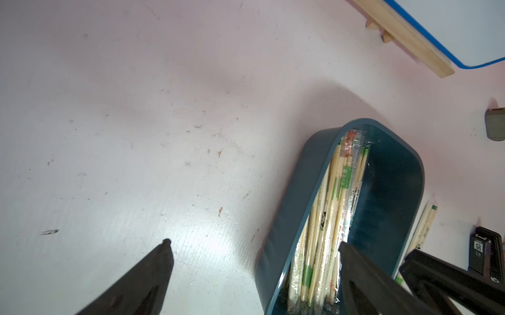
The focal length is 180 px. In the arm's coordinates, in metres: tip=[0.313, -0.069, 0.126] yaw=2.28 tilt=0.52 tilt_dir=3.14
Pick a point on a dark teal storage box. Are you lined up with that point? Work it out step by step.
Dark teal storage box: pixel (393, 179)
Where the gripper would land: (218, 194)
Error right in the picture ~ 0.244 m
Error up in the picture ~ 0.003 m
Picture right, in the arm's axes = (cos(yaw), sin(yaw)) = (cos(2.28), sin(2.28)) = (-0.651, 0.759)
Picture up, in the arm's axes = (-sin(yaw), cos(yaw)) = (-0.759, -0.651)
Move = error right * picture right + error up * picture up = 0.244 * (-0.651, 0.759) + 0.003 * (-0.759, -0.651) = (-0.161, 0.183) m
Target = tip + move = (0.313, -0.069) + (-0.161, 0.183) = (0.152, 0.114) m
Distance to move = sqrt((-0.161)**2 + 0.183**2) = 0.244 m
Lined up (within 0.02 m)? 0.244 >= 0.02, so no
